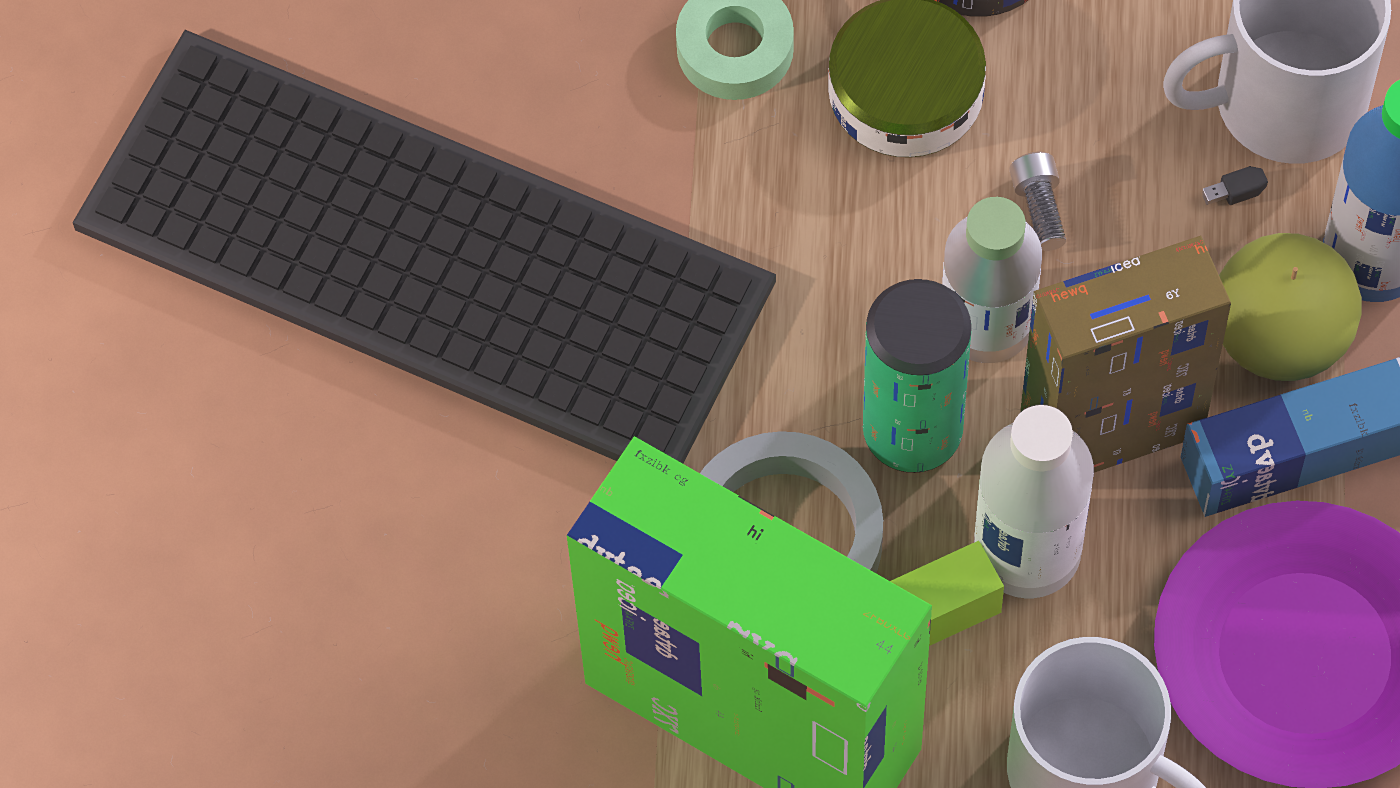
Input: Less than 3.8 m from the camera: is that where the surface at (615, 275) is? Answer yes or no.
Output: Yes
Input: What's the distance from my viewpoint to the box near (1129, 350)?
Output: 2.2 m
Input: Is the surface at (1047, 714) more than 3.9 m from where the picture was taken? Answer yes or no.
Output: No
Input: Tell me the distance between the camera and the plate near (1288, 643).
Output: 2.3 m
